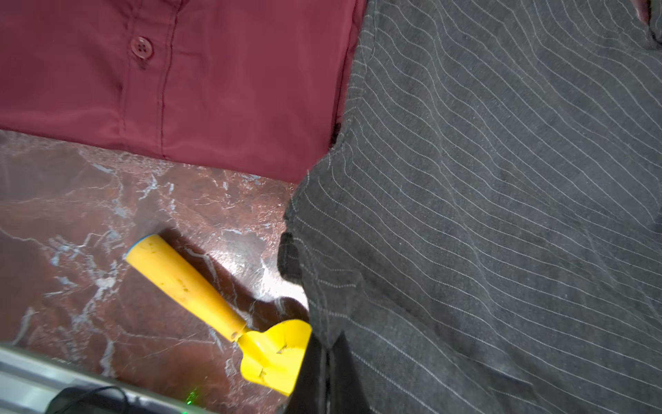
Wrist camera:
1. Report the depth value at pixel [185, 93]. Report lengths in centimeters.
around 16.2 centimeters
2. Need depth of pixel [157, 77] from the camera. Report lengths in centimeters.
around 15.8 centimeters
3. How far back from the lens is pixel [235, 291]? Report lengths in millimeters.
around 208 millimeters
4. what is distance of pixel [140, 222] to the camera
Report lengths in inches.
around 7.5 inches
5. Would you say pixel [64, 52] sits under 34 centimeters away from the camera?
yes
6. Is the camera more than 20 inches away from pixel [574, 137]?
no
